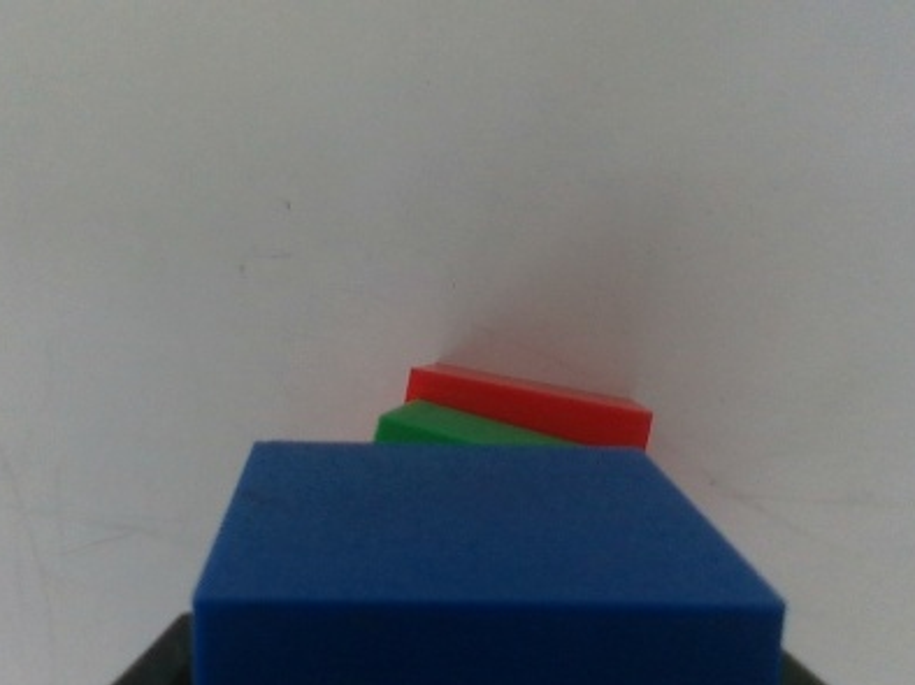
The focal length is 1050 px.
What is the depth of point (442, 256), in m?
0.262
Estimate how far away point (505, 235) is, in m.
0.261
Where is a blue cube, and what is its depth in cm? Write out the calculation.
Location: (486, 623)
Edges: (193, 639), (779, 639)
Size in pixels = 779 - 193 = 586 px
Physical size ≈ 5.8 cm
Depth = focal length · physical size / size in pixels = 1050 · 5.8 / 586 = 10.4 cm
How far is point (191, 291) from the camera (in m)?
0.269
